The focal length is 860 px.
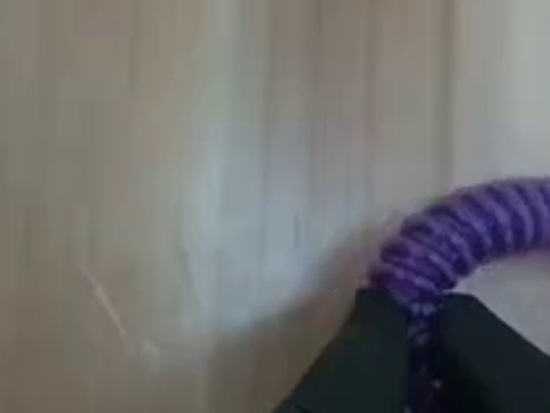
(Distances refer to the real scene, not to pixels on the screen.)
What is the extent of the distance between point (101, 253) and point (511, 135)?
5.7 centimetres

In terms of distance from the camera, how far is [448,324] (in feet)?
0.311

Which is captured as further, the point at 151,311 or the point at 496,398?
the point at 151,311

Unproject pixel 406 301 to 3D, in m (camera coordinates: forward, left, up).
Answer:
(0.103, -0.016, -0.011)

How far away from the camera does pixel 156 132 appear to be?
106 millimetres

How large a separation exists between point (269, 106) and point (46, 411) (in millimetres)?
45

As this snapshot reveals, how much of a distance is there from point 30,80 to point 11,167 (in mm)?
11

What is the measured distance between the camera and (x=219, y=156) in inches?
4.22

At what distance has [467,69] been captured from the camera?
11.7 cm

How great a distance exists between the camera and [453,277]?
107mm

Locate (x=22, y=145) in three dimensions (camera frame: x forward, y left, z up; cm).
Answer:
(10.1, 2.9, 0.7)

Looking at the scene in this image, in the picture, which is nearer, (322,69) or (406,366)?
(406,366)

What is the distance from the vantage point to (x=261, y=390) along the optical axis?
4.12 inches

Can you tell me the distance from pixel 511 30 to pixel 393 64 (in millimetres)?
20

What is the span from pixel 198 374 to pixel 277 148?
0.029m

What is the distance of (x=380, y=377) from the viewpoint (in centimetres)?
8.0

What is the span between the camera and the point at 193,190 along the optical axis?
0.347ft

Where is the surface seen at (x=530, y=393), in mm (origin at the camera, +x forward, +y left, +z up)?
(76, -23, -17)

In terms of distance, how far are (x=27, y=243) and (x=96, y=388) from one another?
0.018 metres

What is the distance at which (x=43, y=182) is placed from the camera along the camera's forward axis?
0.101 m
